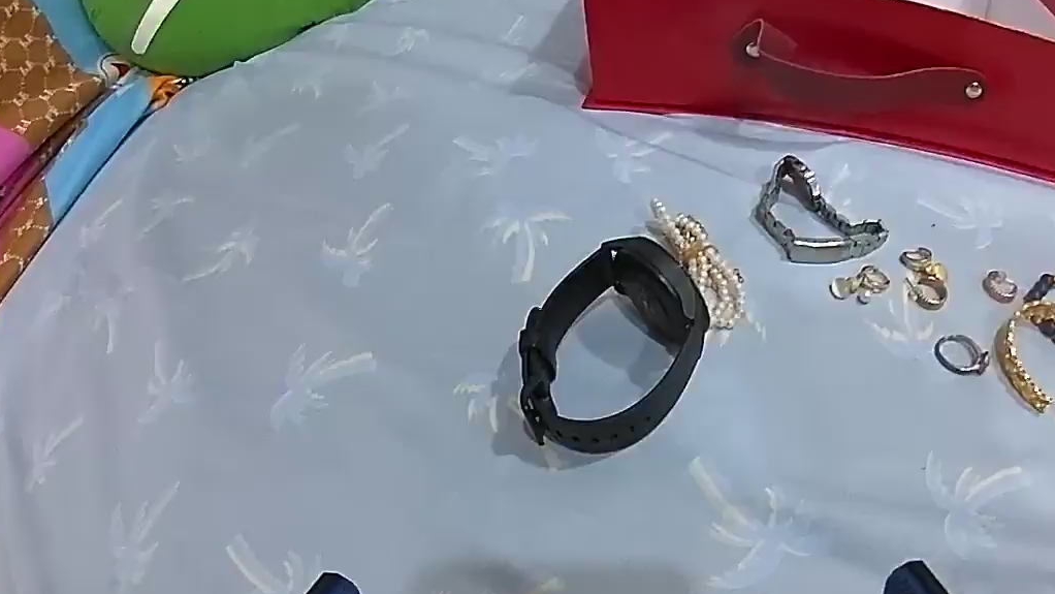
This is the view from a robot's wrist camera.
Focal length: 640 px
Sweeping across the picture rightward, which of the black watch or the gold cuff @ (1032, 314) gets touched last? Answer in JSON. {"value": "the gold cuff"}
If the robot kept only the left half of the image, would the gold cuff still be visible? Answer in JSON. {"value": "no"}
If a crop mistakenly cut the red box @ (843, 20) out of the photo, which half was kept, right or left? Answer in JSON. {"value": "left"}
